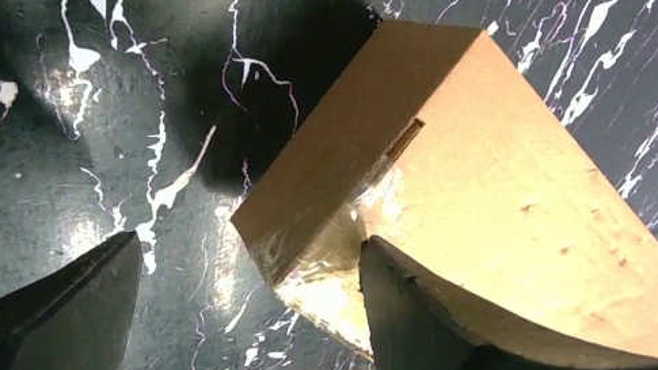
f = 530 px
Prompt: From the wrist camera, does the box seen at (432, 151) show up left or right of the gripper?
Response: right

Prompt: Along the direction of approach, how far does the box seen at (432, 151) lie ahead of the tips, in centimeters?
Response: 2.0

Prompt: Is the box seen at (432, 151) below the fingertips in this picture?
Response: no

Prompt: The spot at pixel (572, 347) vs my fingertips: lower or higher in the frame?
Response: lower

